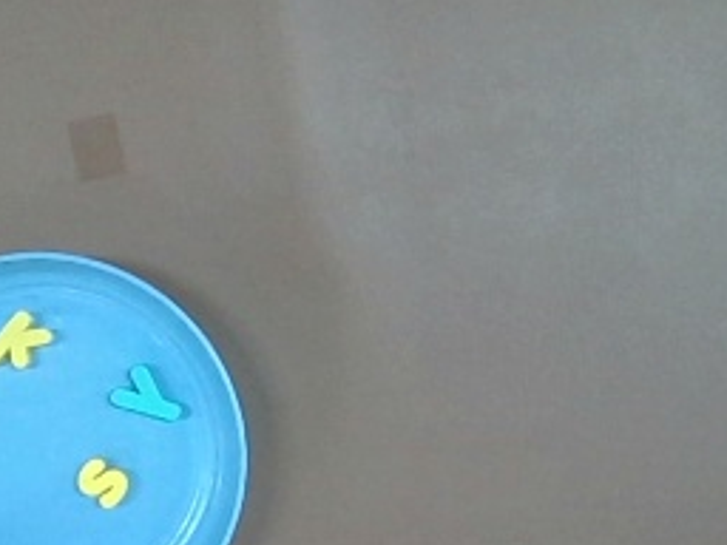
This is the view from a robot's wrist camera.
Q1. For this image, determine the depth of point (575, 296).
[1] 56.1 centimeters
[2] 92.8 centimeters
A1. 1

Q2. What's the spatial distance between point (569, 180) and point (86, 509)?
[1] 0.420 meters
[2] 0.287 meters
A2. 2

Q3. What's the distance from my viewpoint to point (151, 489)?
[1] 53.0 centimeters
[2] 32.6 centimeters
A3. 1

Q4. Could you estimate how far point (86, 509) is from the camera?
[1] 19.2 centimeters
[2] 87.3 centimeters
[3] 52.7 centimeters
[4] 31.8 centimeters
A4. 3

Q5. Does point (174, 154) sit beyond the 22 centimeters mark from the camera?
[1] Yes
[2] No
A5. 1

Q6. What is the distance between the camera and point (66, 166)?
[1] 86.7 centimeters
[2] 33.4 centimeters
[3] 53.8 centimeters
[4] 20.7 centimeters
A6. 3

